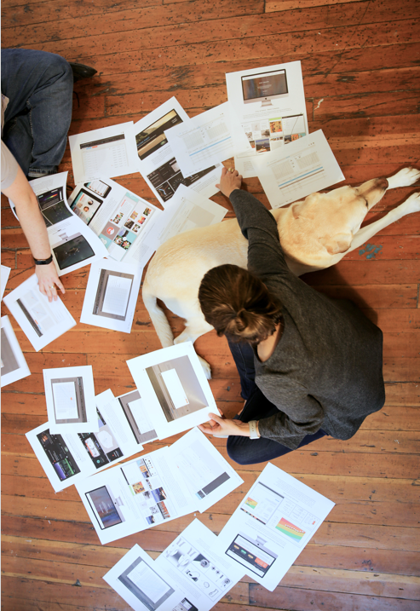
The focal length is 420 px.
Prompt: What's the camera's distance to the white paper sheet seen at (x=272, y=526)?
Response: 1119 mm

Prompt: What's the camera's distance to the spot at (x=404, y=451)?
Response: 1113 mm

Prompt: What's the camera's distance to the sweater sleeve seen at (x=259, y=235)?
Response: 858 mm

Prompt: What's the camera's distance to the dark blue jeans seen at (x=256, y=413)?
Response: 1070 mm

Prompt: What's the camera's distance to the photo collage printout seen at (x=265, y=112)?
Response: 1151 mm

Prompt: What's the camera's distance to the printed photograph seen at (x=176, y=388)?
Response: 1154 mm

